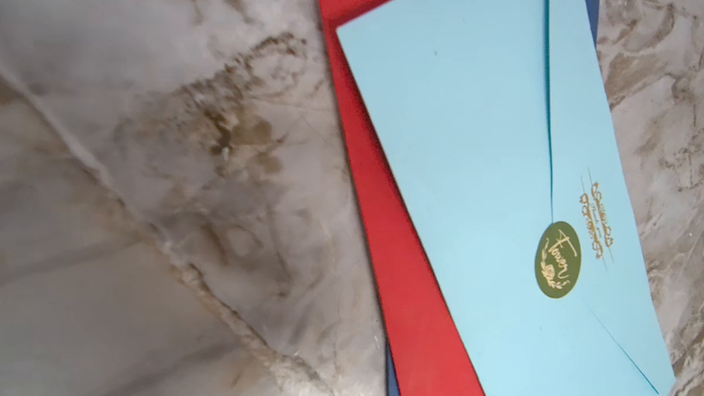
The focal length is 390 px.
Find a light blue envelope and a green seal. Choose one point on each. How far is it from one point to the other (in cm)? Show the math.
Light blue envelope: at (470, 58), depth ≈ 14.7 cm
Green seal: at (560, 251), depth ≈ 17.8 cm
Offset in the image plane ≈ 8.4 cm
Depth offset = 17.8 - 14.7 = 3.1 cm
Distance = sqrt(offset in the image plane^2 + depth offset^2) = sqrt(8.4^2 + 3.1^2) = 9.0 cm
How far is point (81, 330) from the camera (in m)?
0.103
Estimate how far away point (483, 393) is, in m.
0.167
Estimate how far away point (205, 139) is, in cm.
11.1
